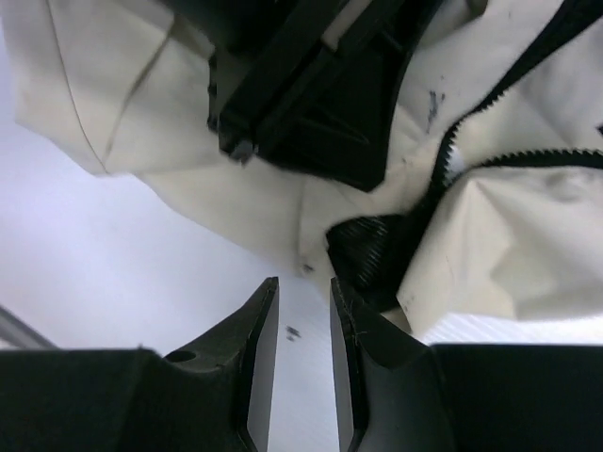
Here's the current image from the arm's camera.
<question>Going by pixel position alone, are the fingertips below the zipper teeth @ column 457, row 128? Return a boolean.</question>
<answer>True.</answer>
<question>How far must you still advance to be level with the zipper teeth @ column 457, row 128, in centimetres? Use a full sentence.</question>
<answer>To be level with the zipper teeth @ column 457, row 128, the gripper must still advance 7.5cm.</answer>
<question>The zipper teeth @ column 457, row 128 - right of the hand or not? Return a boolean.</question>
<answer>True</answer>
